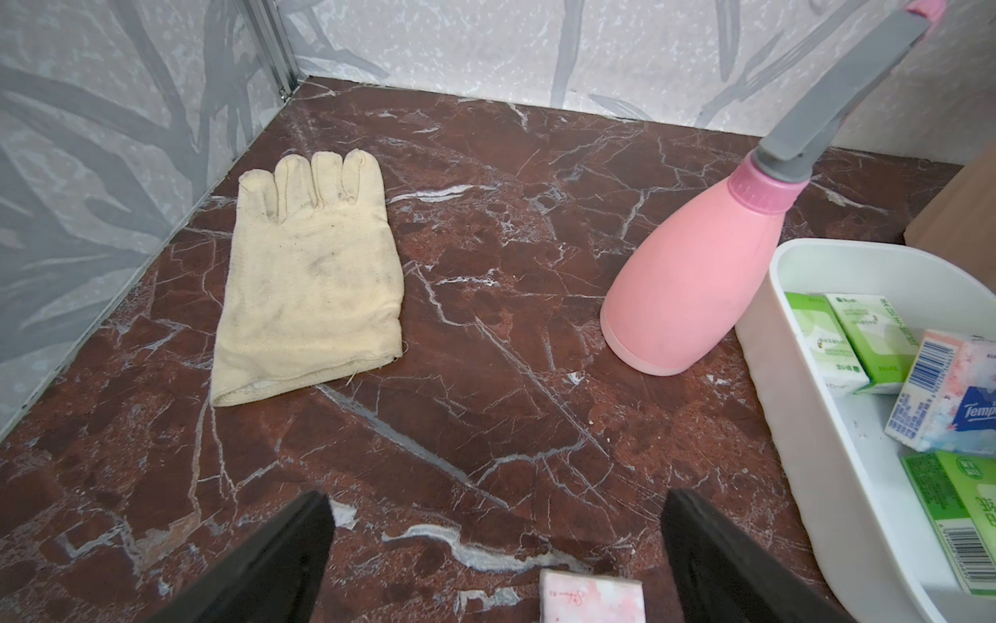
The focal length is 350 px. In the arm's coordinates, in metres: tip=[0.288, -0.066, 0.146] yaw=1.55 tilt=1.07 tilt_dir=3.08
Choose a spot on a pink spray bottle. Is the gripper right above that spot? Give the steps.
Pink spray bottle: pixel (690, 280)
Going straight down, the gripper lands at: (480, 538)
Error right in the picture: about 0.118 m
Error up in the picture: about 0.116 m
Picture right, in the arm's axes = (cos(yaw), sin(yaw)) = (cos(1.55), sin(1.55)) = (0.021, 1.000)
Picture up, in the arm's axes = (-sin(yaw), cos(yaw)) = (-1.000, 0.021)
Move = error right * picture right + error up * picture up = 0.118 * (0.021, 1.000) + 0.116 * (-1.000, 0.021) = (-0.114, 0.120) m
Target = tip + move = (0.288, -0.066) + (-0.114, 0.120) = (0.174, 0.054) m
Distance to move = sqrt((-0.114)^2 + 0.120^2) = 0.166 m
Lined up (within 0.02 m)? 0.166 >= 0.02, so no
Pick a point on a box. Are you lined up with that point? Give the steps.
Box: pixel (883, 342)
Going straight down, the gripper lands at: (480, 538)
Error right in the picture: about 0.298 m
Error up in the picture: about 0.114 m
Picture right, in the arm's axes = (cos(yaw), sin(yaw)) = (cos(1.55), sin(1.55)) = (0.021, 1.000)
Picture up, in the arm's axes = (-sin(yaw), cos(yaw)) = (-1.000, 0.021)
Move = error right * picture right + error up * picture up = 0.298 * (0.021, 1.000) + 0.114 * (-1.000, 0.021) = (-0.108, 0.300) m
Target = tip + move = (0.288, -0.066) + (-0.108, 0.300) = (0.180, 0.234) m
Distance to move = sqrt((-0.108)^2 + 0.300^2) = 0.319 m
Lined up (within 0.02 m)? 0.319 >= 0.02, so no
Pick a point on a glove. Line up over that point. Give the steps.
Glove: pixel (309, 325)
Going straight down, the gripper lands at: (480, 538)
Error right in the picture: about -0.136 m
Error up in the picture: about 0.132 m
Picture right, in the arm's axes = (cos(yaw), sin(yaw)) = (cos(1.55), sin(1.55)) = (0.021, 1.000)
Picture up, in the arm's axes = (-sin(yaw), cos(yaw)) = (-1.000, 0.021)
Move = error right * picture right + error up * picture up = -0.136 * (0.021, 1.000) + 0.132 * (-1.000, 0.021) = (-0.135, -0.133) m
Target = tip + move = (0.288, -0.066) + (-0.135, -0.133) = (0.153, -0.199) m
Distance to move = sqrt((-0.135)^2 + (-0.133)^2) = 0.190 m
Lined up to begin with (within 0.02 m)? 0.190 >= 0.02, so no
